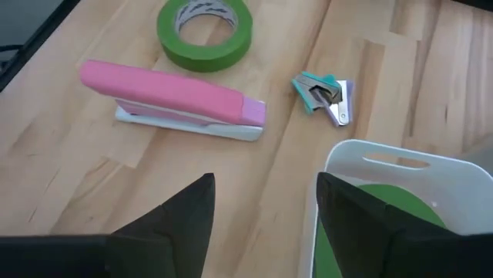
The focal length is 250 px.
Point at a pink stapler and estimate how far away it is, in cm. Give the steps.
Position in the image: (163, 100)
Edges: (90, 87), (265, 117)
Span in pixels = sqrt((265 - 90)^2 + (117 - 87)^2) = 178 px
Physical span: about 16.4 cm
Depth = focal length * physical span / span in pixels = 250 * 16.4 / 178 = 23.0 cm
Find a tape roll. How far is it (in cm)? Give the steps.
Position in the image: (199, 58)
Edges: (158, 35), (251, 35)
Span in pixels = 251 - 158 = 93 px
Physical span: about 11.5 cm
Depth = focal length * physical span / span in pixels = 250 * 11.5 / 93 = 30.9 cm
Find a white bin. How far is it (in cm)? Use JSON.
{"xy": [452, 184], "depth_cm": 22.4}
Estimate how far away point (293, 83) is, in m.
0.30
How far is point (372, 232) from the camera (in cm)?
6.8
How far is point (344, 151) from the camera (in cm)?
21.7
